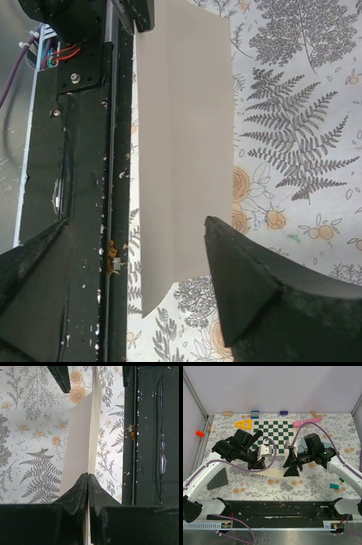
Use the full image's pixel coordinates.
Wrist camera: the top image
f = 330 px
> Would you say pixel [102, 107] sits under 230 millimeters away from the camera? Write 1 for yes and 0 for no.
0
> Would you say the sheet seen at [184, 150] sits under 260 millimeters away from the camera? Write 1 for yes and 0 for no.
1
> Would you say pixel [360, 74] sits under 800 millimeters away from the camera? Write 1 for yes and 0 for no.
1
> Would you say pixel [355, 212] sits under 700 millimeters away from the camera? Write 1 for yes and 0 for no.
1
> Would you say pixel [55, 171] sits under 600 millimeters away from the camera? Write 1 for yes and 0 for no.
1
